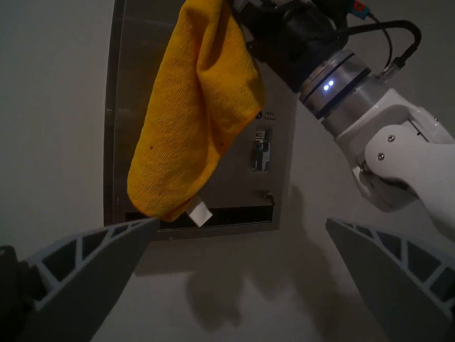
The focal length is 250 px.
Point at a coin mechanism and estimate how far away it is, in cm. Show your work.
Pixel: (262, 148)
Edges: (260, 171), (261, 130)
Apparent size = √((261 − 260)² + (171 − 130)²) = 41 px
Real size ≈ 7.4 cm
Depth = focal length × real size / apparent size = 250 × 7.4 / 41 = 45.1 cm
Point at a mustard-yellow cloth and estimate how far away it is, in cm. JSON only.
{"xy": [199, 103], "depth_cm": 26.2}
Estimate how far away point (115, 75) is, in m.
0.35
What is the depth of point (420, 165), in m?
0.20
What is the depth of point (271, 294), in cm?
57.0
